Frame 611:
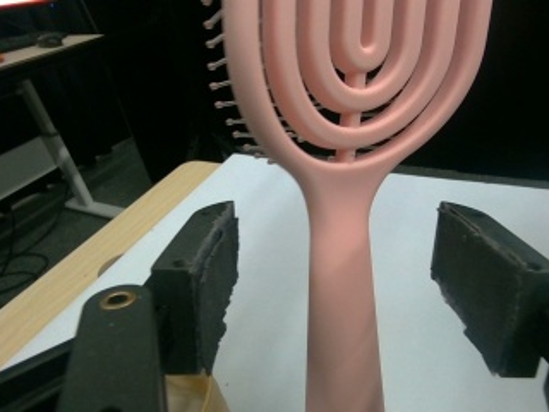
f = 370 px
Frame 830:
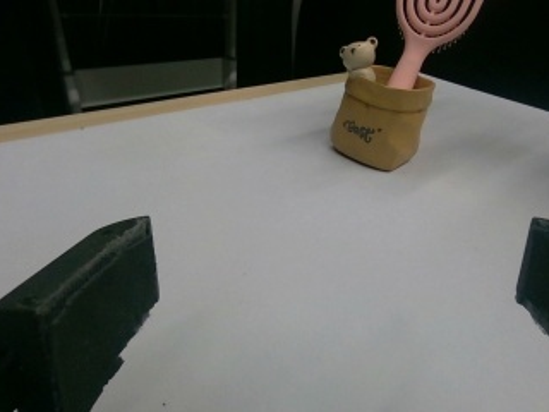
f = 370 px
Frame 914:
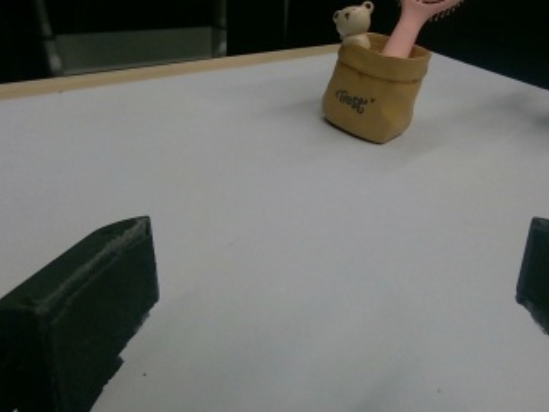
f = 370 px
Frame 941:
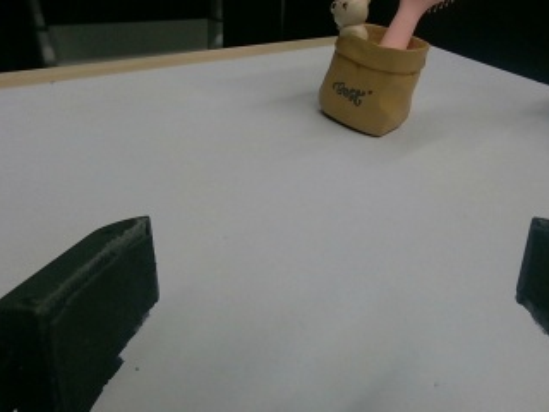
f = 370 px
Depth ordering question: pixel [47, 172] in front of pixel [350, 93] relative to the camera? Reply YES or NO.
YES.
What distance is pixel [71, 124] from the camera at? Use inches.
11.3 inches.
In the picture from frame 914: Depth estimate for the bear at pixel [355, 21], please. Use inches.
11.6 inches.
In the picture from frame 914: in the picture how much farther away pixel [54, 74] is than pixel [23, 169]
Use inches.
49.2 inches.
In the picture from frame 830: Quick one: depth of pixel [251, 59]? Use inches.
78.0 inches.
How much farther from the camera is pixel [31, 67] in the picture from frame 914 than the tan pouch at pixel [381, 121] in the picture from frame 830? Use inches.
44.8 inches.
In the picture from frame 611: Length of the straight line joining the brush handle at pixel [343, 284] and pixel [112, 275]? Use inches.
14.4 inches.
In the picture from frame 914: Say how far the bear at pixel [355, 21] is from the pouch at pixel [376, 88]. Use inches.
2.2 inches.
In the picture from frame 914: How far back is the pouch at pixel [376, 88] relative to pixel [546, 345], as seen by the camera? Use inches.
5.2 inches.
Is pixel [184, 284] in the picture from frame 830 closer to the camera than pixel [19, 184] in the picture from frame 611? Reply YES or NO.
YES.
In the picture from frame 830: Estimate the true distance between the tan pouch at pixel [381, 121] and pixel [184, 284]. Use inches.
8.3 inches.
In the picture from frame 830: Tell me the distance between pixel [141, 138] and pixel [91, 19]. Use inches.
56.2 inches.
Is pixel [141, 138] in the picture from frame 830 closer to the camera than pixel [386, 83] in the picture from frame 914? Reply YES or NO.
NO.
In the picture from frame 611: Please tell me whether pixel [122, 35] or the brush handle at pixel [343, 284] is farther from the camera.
Pixel [122, 35].
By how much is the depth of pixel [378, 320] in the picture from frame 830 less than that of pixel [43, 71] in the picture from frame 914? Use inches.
50.6 inches.
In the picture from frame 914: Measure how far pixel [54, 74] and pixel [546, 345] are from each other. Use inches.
68.8 inches.
